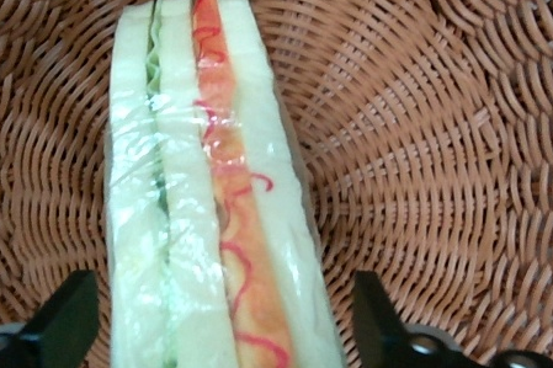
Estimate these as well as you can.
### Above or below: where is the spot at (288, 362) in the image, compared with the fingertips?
Below.

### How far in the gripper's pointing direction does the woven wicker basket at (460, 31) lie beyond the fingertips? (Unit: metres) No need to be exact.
Roughly 0.04 metres.

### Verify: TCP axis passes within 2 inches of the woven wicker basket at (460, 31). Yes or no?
No.

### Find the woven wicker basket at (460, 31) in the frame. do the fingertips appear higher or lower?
Lower.

